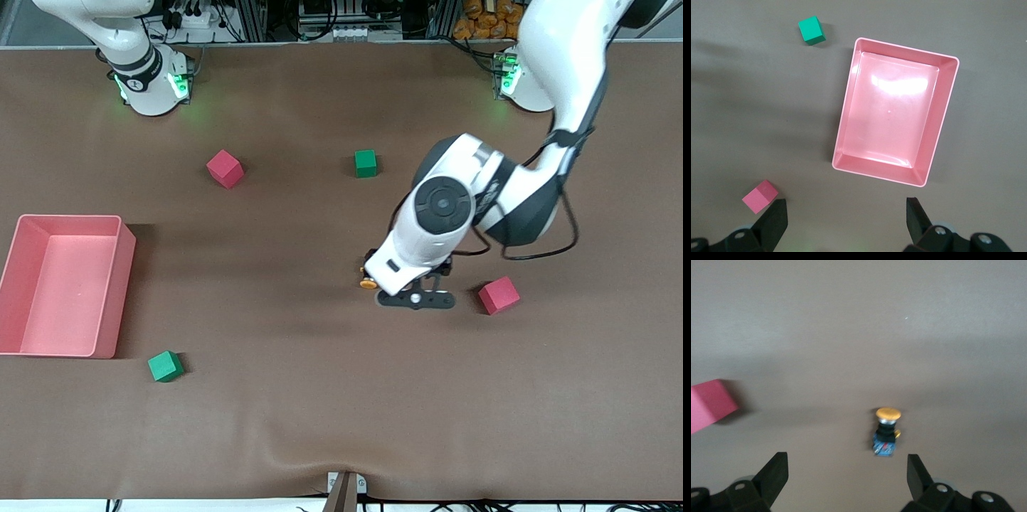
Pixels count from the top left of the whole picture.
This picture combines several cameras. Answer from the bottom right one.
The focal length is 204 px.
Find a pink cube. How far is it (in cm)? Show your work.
Pixel: (710, 405)
Edges: (697, 384), (715, 421)
Size in the image = √((715 - 697)² + (421 - 384)²) = 41 px
Physical size ≈ 6.0 cm
Distance = focal length × physical size / size in the image = 204 × 6.0 / 41 = 29.9 cm
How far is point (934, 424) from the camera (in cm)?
36.1
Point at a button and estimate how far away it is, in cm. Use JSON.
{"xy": [886, 438], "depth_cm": 33.2}
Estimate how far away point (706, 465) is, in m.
0.366
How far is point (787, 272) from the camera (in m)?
0.299
